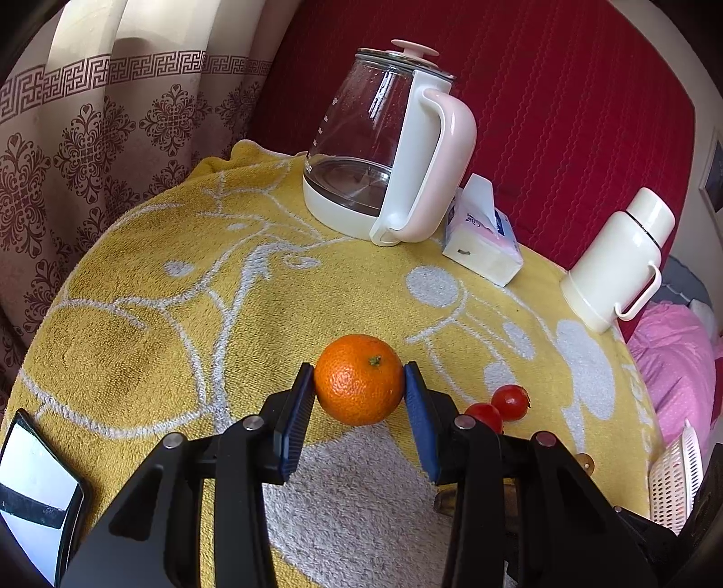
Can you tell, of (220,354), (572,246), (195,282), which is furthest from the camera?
(572,246)

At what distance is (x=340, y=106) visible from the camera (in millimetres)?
215

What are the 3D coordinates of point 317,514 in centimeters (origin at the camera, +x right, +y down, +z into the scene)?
(-2.0, 10.4, 10.3)

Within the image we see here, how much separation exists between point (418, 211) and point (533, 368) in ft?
0.573

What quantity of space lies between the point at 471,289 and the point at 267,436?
0.252 metres

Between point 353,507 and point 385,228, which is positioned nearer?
point 353,507

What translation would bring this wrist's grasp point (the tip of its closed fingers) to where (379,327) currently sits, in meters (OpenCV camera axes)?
(0.015, -0.014, 0.067)

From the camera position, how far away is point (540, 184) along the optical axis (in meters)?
0.677

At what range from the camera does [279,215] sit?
0.860 feet

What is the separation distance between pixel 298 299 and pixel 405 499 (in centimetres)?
14.5

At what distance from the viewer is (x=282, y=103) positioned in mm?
685

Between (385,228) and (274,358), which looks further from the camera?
(385,228)

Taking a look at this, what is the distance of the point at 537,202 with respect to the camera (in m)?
0.704

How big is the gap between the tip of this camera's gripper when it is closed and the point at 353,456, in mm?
49

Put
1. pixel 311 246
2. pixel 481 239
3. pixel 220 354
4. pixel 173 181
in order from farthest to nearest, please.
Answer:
pixel 173 181 > pixel 481 239 > pixel 311 246 > pixel 220 354

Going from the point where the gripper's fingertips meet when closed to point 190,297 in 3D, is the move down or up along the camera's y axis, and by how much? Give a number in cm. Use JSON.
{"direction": "up", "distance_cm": 3.6}

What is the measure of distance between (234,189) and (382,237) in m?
0.161

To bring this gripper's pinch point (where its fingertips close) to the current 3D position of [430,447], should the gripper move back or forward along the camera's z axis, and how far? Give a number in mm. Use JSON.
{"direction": "back", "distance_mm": 61}

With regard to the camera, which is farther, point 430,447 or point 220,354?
point 220,354

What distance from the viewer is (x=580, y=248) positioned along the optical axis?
2.409 ft

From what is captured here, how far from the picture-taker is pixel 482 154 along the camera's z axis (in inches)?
26.52

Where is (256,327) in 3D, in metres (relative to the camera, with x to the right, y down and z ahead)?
(-0.061, 0.018, 0.159)

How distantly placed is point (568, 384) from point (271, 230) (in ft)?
1.087

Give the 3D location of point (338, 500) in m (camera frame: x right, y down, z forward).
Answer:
(-0.010, 0.100, 0.112)

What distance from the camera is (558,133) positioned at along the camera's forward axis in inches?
23.22

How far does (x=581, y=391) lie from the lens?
0.712 ft

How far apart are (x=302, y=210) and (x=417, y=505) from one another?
0.285 metres
